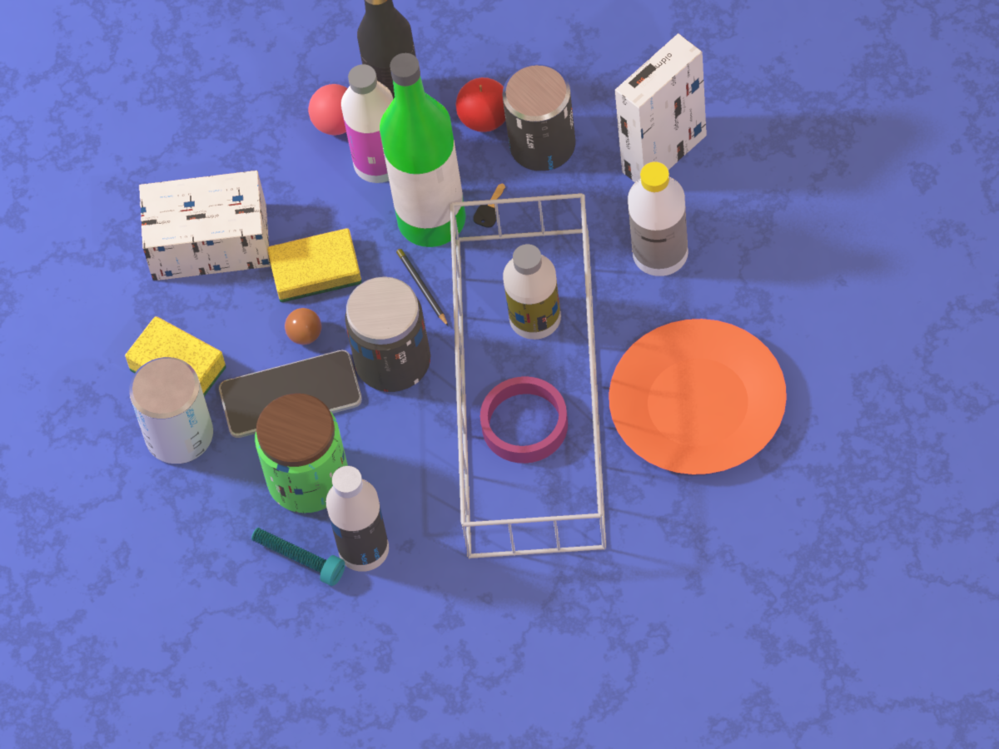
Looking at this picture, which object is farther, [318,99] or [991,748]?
[318,99]

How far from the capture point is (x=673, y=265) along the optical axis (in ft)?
13.06

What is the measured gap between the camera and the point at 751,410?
3.90 m

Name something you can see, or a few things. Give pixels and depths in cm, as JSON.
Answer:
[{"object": "can", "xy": [539, 117], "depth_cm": 397.8}, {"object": "key", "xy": [488, 210], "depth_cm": 404.9}]

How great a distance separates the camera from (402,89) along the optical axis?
380.7 centimetres

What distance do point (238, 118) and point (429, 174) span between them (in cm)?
32.6

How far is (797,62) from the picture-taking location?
4.12m

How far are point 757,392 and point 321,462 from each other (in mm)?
476

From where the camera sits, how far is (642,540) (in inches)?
151.21

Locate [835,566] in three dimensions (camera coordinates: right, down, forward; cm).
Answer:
(34.8, 19.9, 380.9)

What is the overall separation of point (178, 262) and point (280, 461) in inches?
13.01

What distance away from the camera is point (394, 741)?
3751 millimetres

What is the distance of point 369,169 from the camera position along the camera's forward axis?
13.315 feet

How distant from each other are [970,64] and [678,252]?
0.41 metres

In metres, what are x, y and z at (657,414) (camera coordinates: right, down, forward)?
(0.168, 0.042, 3.908)

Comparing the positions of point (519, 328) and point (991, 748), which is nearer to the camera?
point (991, 748)

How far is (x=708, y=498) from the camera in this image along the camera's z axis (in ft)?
12.66
